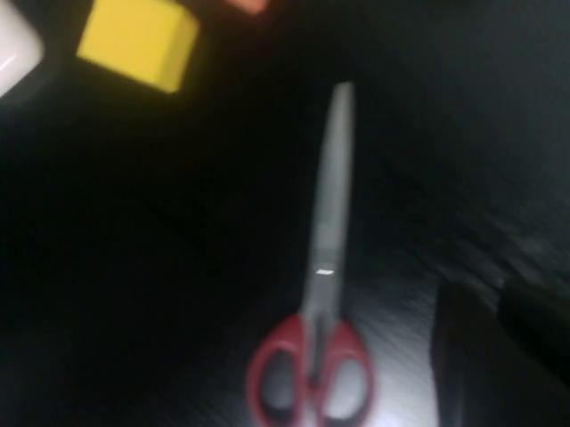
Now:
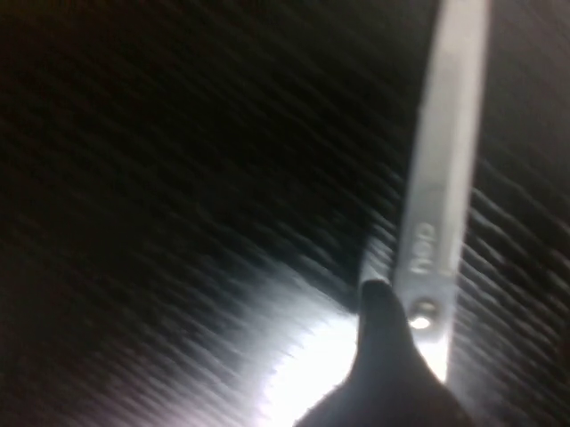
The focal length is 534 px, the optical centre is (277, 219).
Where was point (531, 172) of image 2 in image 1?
[366, 192]
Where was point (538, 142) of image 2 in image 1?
[368, 178]
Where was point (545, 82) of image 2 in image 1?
[369, 151]
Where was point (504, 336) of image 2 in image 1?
on the gripper
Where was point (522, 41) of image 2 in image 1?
[356, 134]
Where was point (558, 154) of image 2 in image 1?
[379, 184]
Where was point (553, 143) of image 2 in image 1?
[376, 179]
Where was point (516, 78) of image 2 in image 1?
[354, 149]
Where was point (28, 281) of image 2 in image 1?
[138, 233]
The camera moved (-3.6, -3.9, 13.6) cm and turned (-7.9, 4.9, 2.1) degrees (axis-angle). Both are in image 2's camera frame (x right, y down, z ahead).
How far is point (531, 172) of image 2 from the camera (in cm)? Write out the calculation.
Match in image 1: (366, 192)
Lens distortion: small
With the camera's turn undone = (366, 192) rotated by (7.9, -4.9, -2.1) degrees = (318, 115)
Shift in x = 318 - 531 = -213 px
Pixels from centre = 318 - 277 = 41 px
Depth = (focal length · move right - pixels from centre · move ahead) / shift = (534 · (-3.6) - 41 · 13.6) / (-213) = (-1922.4 - 557.6) / (-213) = -2480 / (-213) = 11.6 cm
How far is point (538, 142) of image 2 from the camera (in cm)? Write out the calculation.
Match in image 1: (368, 178)
Lens distortion: small
With the camera's turn undone = (368, 178) rotated by (7.9, -4.9, -2.1) degrees = (320, 101)
Shift in x = 320 - 538 = -218 px
Pixels from centre = 320 - 277 = 43 px
Depth = (focal length · move right - pixels from centre · move ahead) / shift = (534 · (-3.6) - 43 · 13.6) / (-218) = (-1922.4 - 584.8) / (-218) = -2507.2 / (-218) = 11.5 cm
